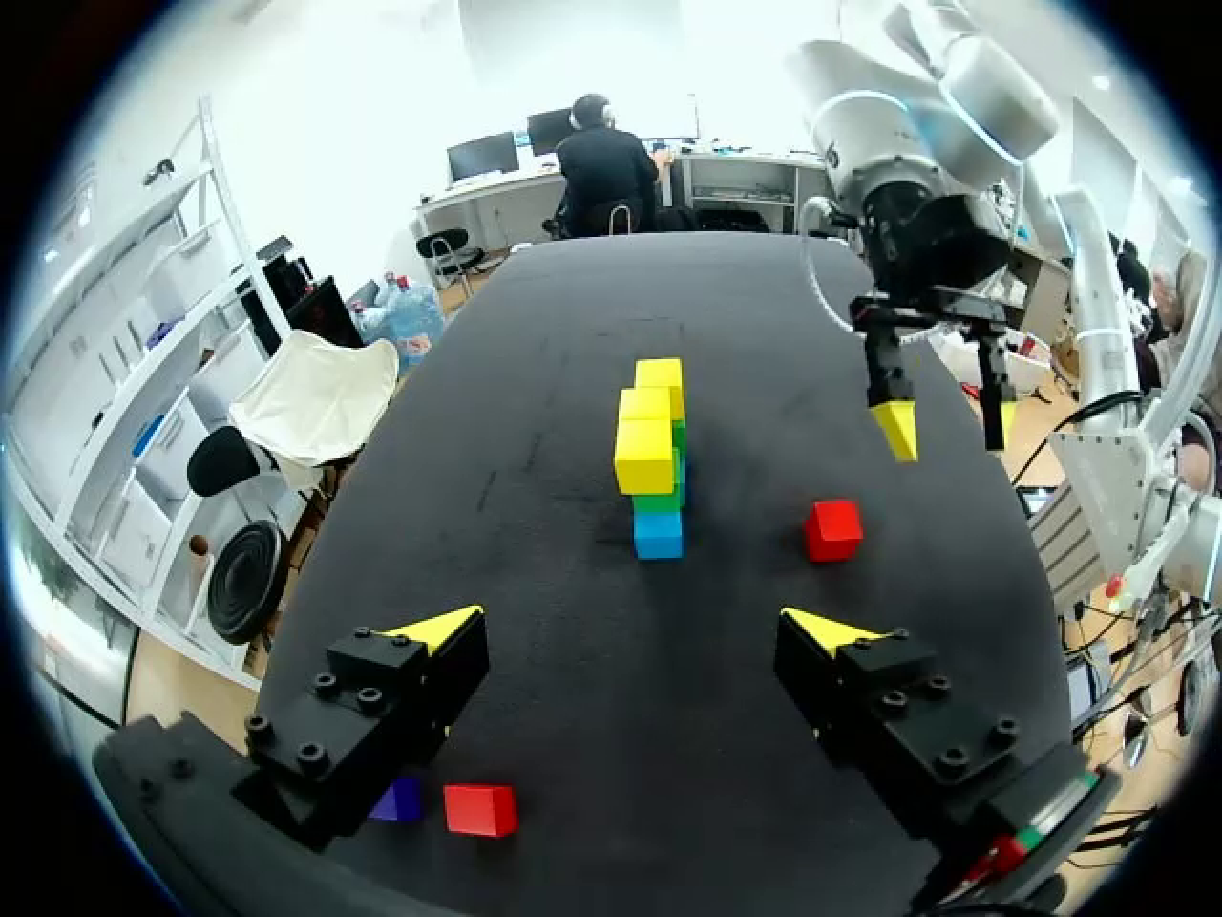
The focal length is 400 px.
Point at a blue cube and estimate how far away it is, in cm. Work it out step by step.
Location: (655, 530)
Endpoints: (634, 535), (682, 535)
Size in pixels = 682 - 634 = 48 px
Real size: about 3.0 cm
Depth = focal length * real size / size in pixels = 400 * 3.0 / 48 = 25.0 cm
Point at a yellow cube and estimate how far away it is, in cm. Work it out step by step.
Location: (642, 440)
Endpoints: (641, 421), (645, 494)
Size in pixels = sqrt((645 - 641)^2 + (494 - 421)^2) = 73 px
Real size: about 4.1 cm
Depth = focal length * real size / size in pixels = 400 * 4.1 / 73 = 22.5 cm
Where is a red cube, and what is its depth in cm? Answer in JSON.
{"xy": [833, 526], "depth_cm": 23.7}
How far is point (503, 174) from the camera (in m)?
2.31
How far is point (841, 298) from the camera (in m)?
0.49
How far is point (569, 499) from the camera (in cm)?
31.2
